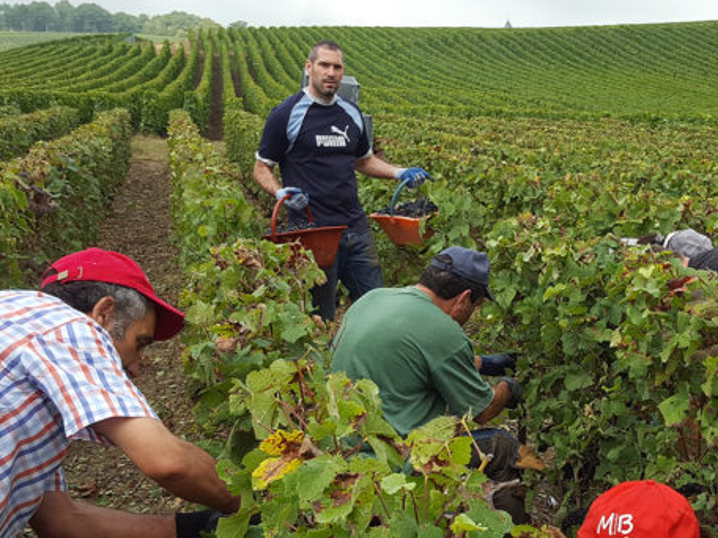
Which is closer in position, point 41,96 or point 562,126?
point 562,126

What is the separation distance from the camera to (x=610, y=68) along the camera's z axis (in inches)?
2323

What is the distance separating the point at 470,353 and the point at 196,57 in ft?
230

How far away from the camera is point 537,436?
4524 mm

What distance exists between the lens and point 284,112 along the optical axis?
222 inches

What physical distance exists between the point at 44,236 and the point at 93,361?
834cm

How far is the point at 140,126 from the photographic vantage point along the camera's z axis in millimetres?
35927

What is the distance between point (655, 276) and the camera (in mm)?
3140

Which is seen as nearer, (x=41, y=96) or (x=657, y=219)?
(x=657, y=219)

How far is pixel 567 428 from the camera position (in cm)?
413

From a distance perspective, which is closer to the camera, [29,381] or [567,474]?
[29,381]

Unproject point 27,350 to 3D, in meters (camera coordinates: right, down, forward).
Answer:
(-0.78, 0.20, 2.15)

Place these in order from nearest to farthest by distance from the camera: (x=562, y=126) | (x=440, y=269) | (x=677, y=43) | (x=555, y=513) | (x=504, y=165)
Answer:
1. (x=440, y=269)
2. (x=555, y=513)
3. (x=504, y=165)
4. (x=562, y=126)
5. (x=677, y=43)

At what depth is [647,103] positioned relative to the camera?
3929 centimetres

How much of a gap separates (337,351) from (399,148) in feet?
27.0

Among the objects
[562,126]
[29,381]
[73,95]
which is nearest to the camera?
[29,381]

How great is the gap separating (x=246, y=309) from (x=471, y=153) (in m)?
6.85

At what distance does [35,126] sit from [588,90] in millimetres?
34902

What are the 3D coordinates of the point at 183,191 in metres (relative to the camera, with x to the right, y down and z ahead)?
(-1.73, -0.80, 8.87)

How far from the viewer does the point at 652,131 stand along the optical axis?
21575 mm

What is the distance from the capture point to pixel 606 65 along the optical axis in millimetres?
60576

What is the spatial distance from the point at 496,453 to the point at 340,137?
2.77 meters

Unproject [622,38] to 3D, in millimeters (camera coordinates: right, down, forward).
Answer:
(23513, -20708, 69385)
